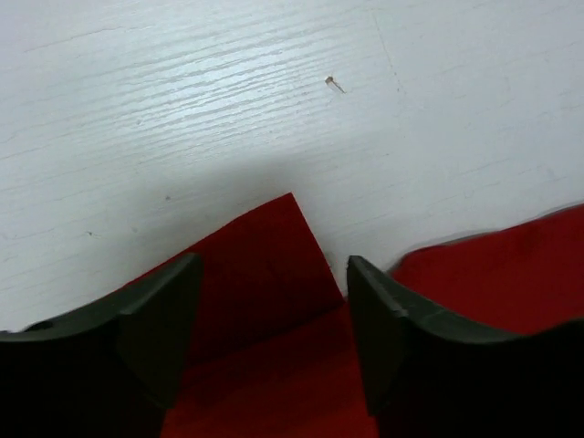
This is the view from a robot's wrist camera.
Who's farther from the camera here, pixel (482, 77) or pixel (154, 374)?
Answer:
Pixel (482, 77)
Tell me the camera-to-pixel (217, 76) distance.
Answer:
5.8 inches
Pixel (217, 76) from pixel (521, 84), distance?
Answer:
5.6 inches
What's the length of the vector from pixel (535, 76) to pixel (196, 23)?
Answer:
6.2 inches
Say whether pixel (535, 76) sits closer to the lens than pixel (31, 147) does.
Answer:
No
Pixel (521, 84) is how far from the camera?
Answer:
6.6 inches
